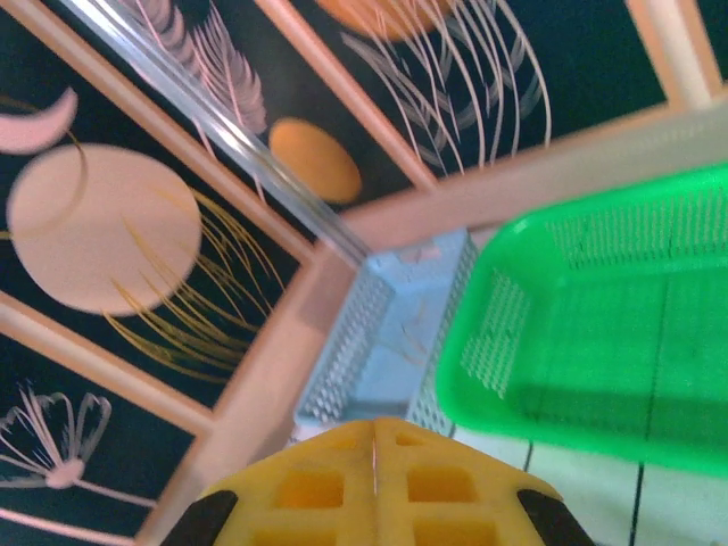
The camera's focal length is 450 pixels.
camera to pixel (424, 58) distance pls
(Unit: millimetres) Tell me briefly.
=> Maybe 525 millimetres.
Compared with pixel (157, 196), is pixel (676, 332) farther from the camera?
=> No
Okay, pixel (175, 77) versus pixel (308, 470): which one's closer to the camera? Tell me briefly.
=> I'd say pixel (308, 470).
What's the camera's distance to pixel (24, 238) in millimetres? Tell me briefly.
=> Roughly 594 millimetres from the viewpoint.
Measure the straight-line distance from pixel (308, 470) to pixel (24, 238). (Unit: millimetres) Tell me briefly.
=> About 691 millimetres, straight-line.
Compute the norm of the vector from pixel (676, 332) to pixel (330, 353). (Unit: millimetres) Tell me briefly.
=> The distance is about 428 millimetres.
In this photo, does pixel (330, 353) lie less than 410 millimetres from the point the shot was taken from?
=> No
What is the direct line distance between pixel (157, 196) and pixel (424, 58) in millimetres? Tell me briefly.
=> Around 457 millimetres.
